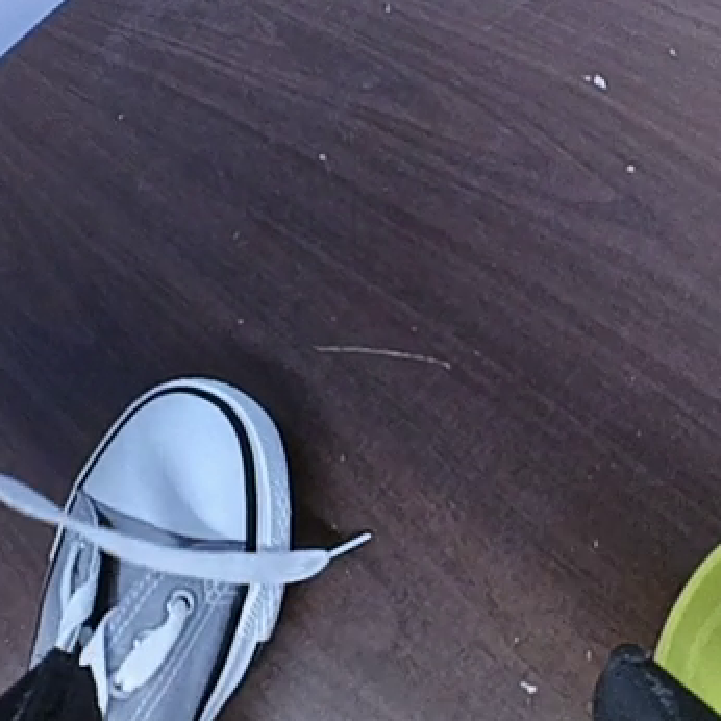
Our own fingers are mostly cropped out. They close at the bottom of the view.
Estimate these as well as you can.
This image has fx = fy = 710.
How far should I advance the hand so its fingertips are level with the sneaker? Measure in mm. Roughly is fine.

94 millimeters.

The sneaker sideways from the fingers: how far? Measure in mm. Roughly is fine.

52 millimeters to the left.

